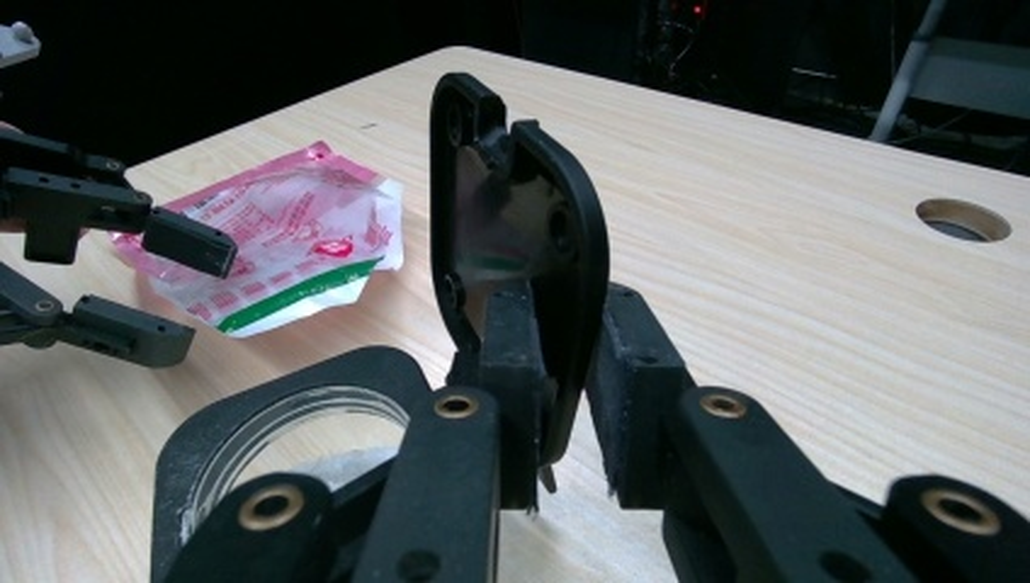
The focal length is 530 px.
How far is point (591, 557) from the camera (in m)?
0.193
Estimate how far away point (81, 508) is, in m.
0.217
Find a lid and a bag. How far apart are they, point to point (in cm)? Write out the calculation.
Lid: pixel (523, 256), depth: about 8.8 cm
Bag: pixel (273, 236), depth: about 30.7 cm
Difference in the image plane: about 14.4 cm
Depth difference = 30.7 - 8.8 = 21.9 cm
Distance = sqrt(difference in the image plane^2 + depth difference^2) = sqrt(14.4^2 + 21.9^2) = 26.2 cm
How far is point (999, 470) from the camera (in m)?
0.210
